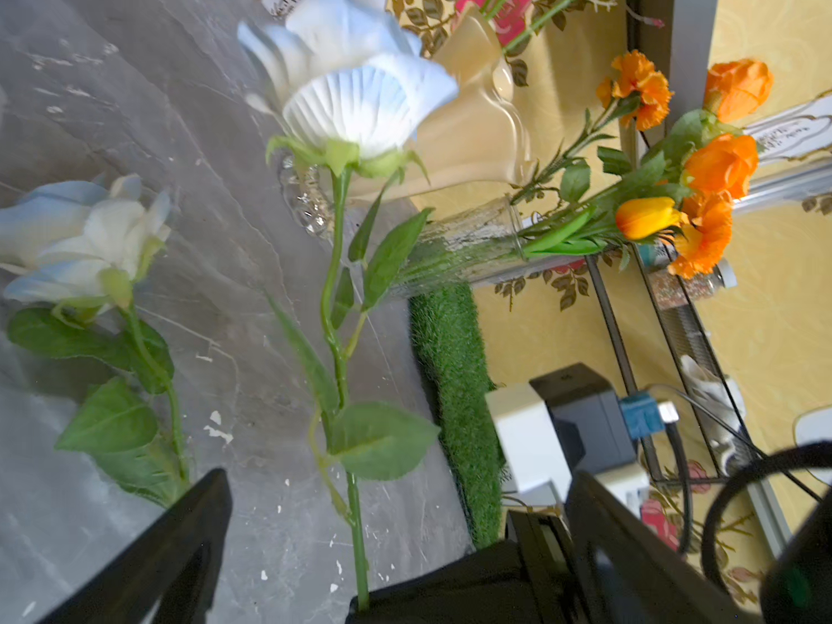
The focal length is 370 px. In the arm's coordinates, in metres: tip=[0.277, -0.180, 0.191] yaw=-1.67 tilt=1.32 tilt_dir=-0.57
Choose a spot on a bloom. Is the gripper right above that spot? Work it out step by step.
Bloom: at (75, 229)
Where the gripper would land: (46, 513)
Offset right in the picture: about -0.053 m (measured parallel to the ground, though from here the point appears right of the landing spot)
Offset up in the picture: about 0.097 m
Picture right, in the arm's axes = (cos(yaw), sin(yaw)) = (cos(-1.67), sin(-1.67)) = (-0.099, -0.995)
Picture up, in the arm's axes = (-sin(yaw), cos(yaw)) = (0.995, -0.099)
Move = offset right * picture right + offset up * picture up = -0.053 * (-0.099, -0.995) + 0.097 * (0.995, -0.099) = (0.102, 0.043) m
New position = tip + move = (0.277, -0.180) + (0.102, 0.043) = (0.379, -0.137) m
Length of the move = sqrt(0.102^2 + 0.043^2) = 0.111 m
Lined up (within 0.02 m)? 0.111 >= 0.02, so no
